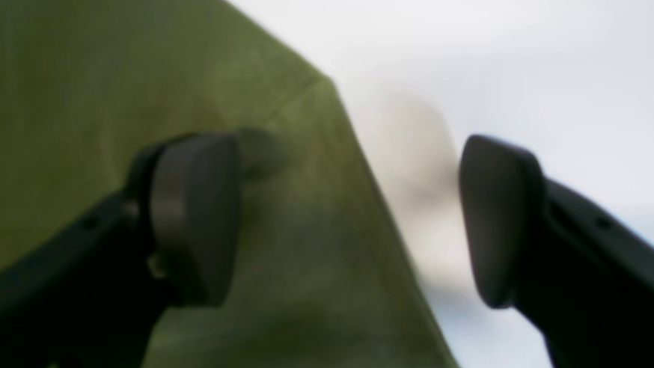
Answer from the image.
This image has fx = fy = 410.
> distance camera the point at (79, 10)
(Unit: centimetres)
14.3 centimetres.
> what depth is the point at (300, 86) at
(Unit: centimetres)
13.6 centimetres.
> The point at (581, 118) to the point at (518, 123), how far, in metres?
0.018 metres.
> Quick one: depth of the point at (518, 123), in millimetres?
121 millimetres.
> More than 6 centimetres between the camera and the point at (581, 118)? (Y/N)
Y.
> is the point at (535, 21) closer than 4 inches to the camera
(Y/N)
N.
